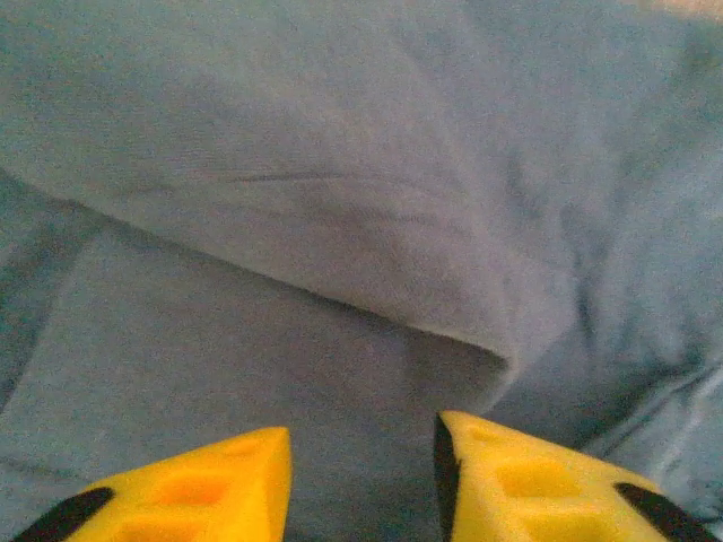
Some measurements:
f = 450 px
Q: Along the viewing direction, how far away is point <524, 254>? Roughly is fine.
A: 141 mm
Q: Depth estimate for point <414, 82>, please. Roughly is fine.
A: 131 mm
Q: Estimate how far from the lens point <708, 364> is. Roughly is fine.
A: 156 mm
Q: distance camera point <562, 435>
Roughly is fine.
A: 148 mm
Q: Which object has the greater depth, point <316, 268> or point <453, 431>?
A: point <316, 268>
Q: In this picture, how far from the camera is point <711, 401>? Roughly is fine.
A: 156 mm
